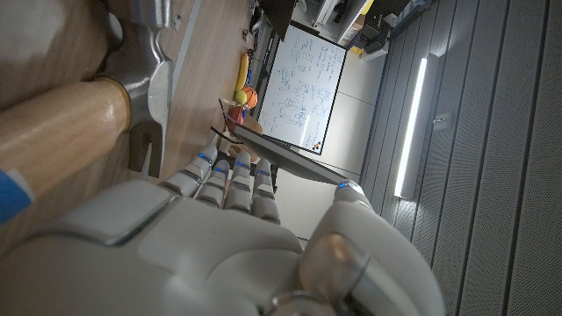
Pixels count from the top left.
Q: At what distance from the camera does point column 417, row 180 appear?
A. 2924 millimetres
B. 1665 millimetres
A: B.
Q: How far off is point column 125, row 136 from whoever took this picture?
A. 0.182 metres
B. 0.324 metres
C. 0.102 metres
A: A.
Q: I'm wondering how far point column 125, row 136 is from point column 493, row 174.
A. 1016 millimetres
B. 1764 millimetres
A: B.
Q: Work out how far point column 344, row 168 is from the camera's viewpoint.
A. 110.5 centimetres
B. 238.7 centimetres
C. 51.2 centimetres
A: B.
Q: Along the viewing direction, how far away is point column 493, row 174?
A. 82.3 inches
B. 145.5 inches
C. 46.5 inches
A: C.
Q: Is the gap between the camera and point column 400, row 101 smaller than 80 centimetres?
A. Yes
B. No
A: B.
